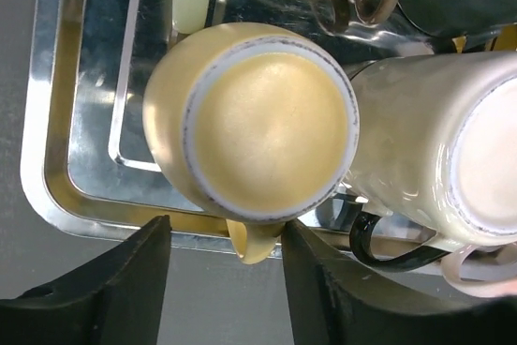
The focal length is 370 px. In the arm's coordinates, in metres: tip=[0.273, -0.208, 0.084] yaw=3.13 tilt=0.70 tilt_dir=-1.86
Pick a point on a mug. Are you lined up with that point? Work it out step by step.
Mug: pixel (251, 113)
Going straight down, the gripper lands at: (199, 187)
Offset right in the picture ~ 0.001 m
Offset up in the picture ~ 0.045 m
Picture right, in the arm's axes = (cos(yaw), sin(yaw)) = (cos(3.13), sin(3.13)) = (-1.000, 0.012)
Picture up, in the arm's axes = (-sin(yaw), cos(yaw)) = (-0.012, -1.000)
Move = offset right * picture right + offset up * picture up = 0.001 * (-1.000, 0.012) + 0.045 * (-0.012, -1.000) = (-0.002, -0.045) m
New position = tip + move = (0.273, -0.208) + (-0.002, -0.045) = (0.271, -0.253) m
Length of the move = sqrt((-0.002)**2 + (-0.045)**2) = 0.045 m
Lined up (within 0.02 m)? 0.045 >= 0.02, so no
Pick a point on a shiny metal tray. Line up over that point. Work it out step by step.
Shiny metal tray: pixel (93, 181)
Going straight down, the gripper lands at: (199, 187)
Offset right in the picture ~ -0.059 m
Offset up in the picture ~ 0.007 m
Picture right, in the arm's axes = (cos(yaw), sin(yaw)) = (cos(3.13), sin(3.13)) = (-1.000, 0.012)
Picture up, in the arm's axes = (-sin(yaw), cos(yaw)) = (-0.012, -1.000)
Move = offset right * picture right + offset up * picture up = -0.059 * (-1.000, 0.012) + 0.007 * (-0.012, -1.000) = (0.059, -0.008) m
New position = tip + move = (0.273, -0.208) + (0.059, -0.008) = (0.332, -0.216) m
Length of the move = sqrt(0.059**2 + (-0.008)**2) = 0.060 m
Lined up already (within 0.02 m)? 0.060 >= 0.02, so no
